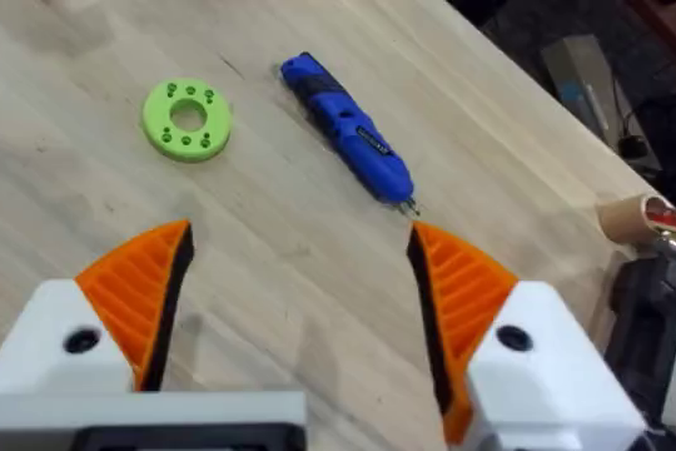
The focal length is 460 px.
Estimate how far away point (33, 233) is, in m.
0.421
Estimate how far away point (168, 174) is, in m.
0.470
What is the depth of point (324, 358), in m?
0.465
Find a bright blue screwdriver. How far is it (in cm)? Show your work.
Location: (348, 128)
Edge pixels: (291, 58), (412, 210)
Apparent size = √((412 - 291)² + (210 - 58)²) = 194 px
Real size ≈ 22.3 cm
Depth = focal length · real size / apparent size = 460 · 22.3 / 194 = 52.9 cm
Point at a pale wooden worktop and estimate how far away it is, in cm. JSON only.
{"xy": [8, 138], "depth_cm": 43.7}
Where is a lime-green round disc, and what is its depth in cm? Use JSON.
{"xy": [187, 122], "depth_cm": 48.6}
